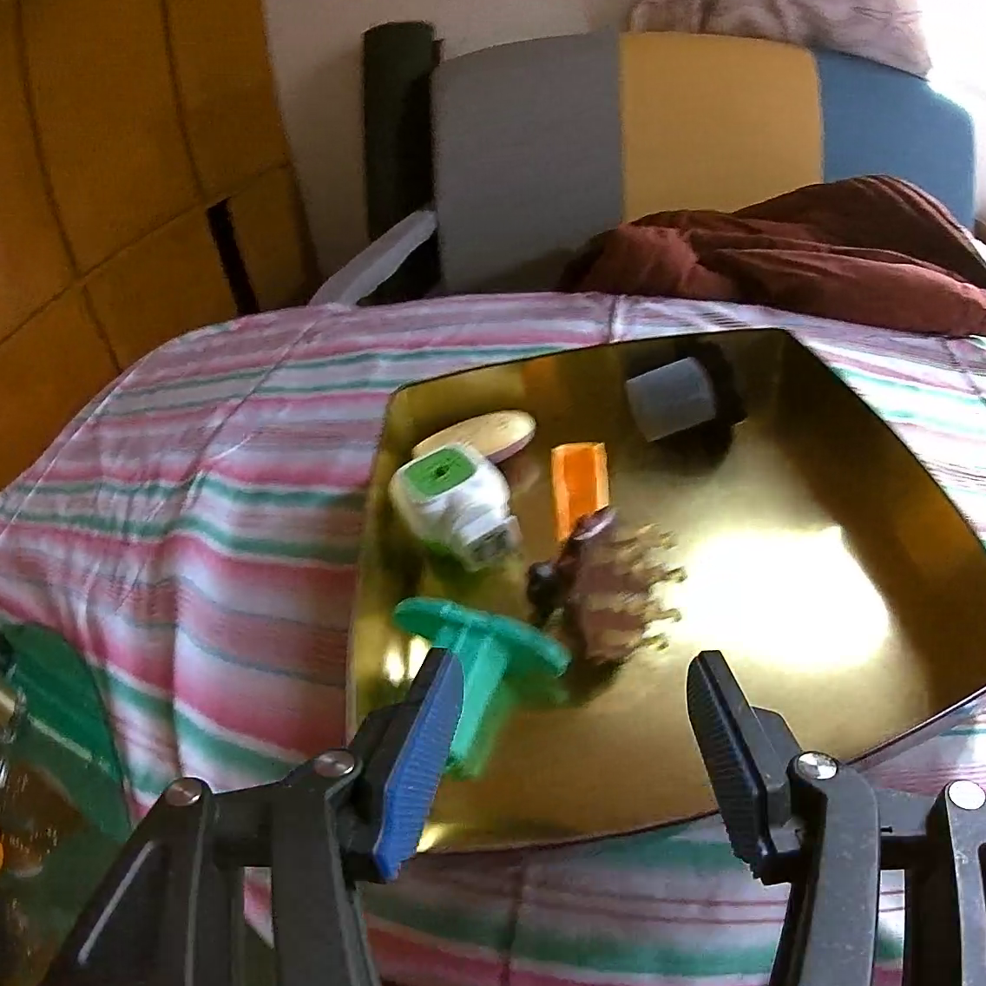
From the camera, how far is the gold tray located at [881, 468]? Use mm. 271 mm
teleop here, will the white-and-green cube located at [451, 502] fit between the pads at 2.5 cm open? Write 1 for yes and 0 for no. 0
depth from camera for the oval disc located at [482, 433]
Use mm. 317 mm
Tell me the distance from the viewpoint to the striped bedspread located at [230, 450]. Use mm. 384 mm
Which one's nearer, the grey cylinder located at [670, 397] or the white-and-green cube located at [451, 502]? the white-and-green cube
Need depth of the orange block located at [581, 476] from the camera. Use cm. 28.3 cm
